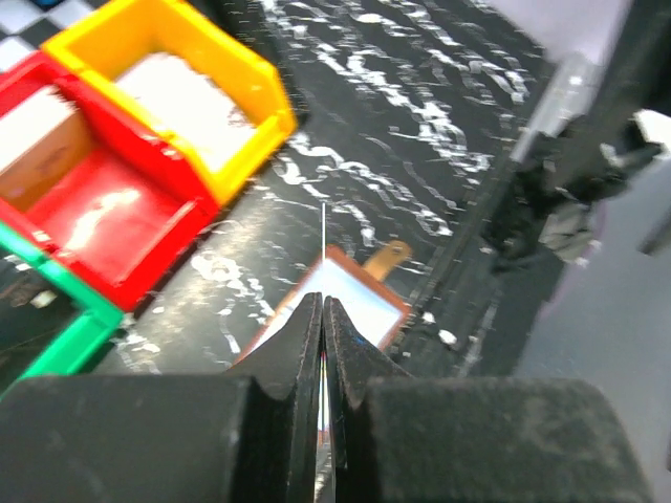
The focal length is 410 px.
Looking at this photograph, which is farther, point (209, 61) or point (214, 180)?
point (209, 61)

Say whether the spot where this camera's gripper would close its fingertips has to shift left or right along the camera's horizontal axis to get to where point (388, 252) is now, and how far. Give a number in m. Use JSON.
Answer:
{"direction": "right", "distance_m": 0.061}

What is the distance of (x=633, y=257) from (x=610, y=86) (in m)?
0.460

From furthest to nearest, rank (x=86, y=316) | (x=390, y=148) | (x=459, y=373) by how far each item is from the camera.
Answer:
(x=390, y=148) > (x=459, y=373) > (x=86, y=316)

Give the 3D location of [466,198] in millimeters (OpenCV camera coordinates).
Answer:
(167, -68, 494)

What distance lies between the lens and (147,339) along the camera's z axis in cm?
35.2

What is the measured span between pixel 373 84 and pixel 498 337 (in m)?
0.334

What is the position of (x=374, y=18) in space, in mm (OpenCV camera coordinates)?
(62, -313, 539)

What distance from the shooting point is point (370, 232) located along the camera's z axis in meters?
0.444

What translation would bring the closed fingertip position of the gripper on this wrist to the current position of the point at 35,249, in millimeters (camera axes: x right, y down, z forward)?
(-198, -22, 128)

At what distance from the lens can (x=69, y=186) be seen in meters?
0.368

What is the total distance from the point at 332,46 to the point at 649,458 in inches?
24.02

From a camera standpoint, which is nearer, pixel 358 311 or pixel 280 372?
pixel 280 372

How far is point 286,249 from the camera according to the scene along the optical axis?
41.1 cm

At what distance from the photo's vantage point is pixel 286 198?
0.428m

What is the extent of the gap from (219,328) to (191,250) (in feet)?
0.254

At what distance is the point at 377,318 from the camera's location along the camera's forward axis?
38.8 centimetres

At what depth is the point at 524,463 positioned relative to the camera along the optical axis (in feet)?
0.097

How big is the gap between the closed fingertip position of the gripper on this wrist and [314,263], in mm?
266

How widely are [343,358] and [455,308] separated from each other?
1.279ft

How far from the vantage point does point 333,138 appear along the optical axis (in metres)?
0.465

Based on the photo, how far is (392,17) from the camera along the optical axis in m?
0.549

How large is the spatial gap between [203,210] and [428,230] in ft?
0.811

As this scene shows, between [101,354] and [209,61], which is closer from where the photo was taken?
[101,354]

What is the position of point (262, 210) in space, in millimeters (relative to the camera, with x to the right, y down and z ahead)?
(-66, -45, 417)

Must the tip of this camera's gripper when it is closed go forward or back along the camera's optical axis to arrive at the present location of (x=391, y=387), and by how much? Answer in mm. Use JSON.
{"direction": "back", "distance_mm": 116}

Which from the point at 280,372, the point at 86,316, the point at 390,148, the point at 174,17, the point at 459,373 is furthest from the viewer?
the point at 390,148
